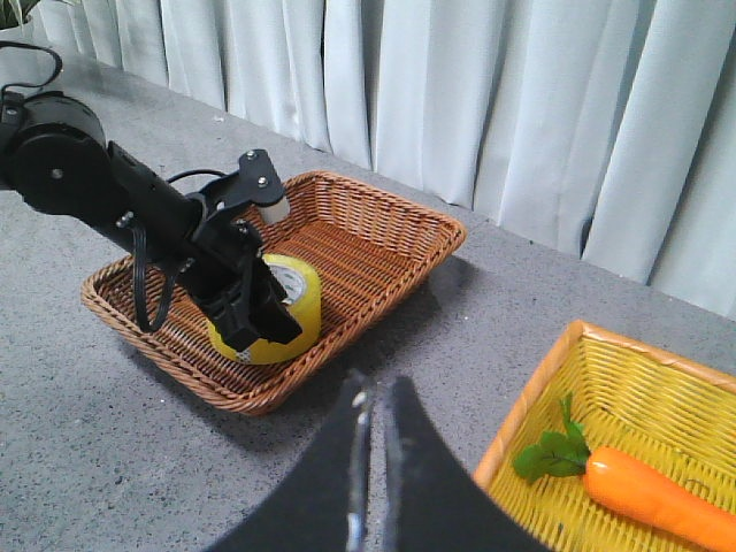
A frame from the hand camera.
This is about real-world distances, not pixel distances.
[request] Judging from the image, how far is the point at (x=55, y=107) from the point at (x=643, y=338)?
[reply] My estimate is 543mm.
[request] Quick one: how much further out is the point at (x=643, y=338) than the point at (x=338, y=343)?
[reply] 108mm more distance.
[request] Of the point at (x=614, y=465) and the point at (x=154, y=374), which has the smaller depth?
[reply] The point at (x=614, y=465), by the look of it.
[request] Could you estimate how far the point at (x=561, y=20) is from the camera?
[reply] Roughly 556mm.
[request] More than 330mm between the camera and the point at (x=604, y=423)? Return a boolean.
[reply] True
[request] Estimate the camera's range to the point at (x=55, y=107).
[reply] 333mm or so.
[request] What's the distance between the point at (x=561, y=20) and the point at (x=614, y=465)?
[reply] approx 412mm
